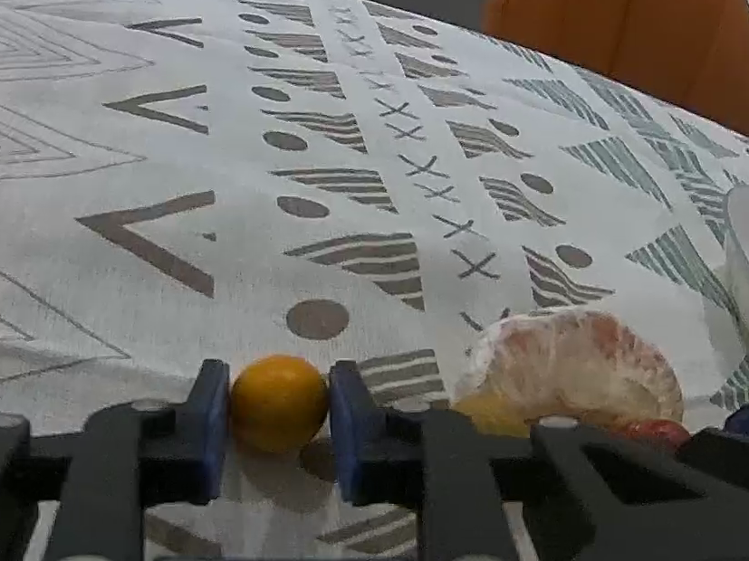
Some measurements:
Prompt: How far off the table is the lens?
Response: 13.7 centimeters

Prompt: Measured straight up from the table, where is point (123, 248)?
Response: 0.0 centimeters

